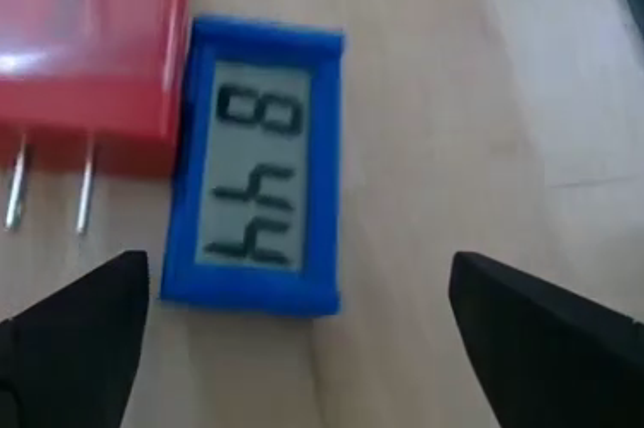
[request] Sweeping the red block at 62,50 away from the blue rectangle means moving it which way in the image, right or left?
[reply] Left
[request] In a horizontally flipped copy of this photo, is the red block at 62,50 to the left or right of the blue rectangle?
[reply] Right
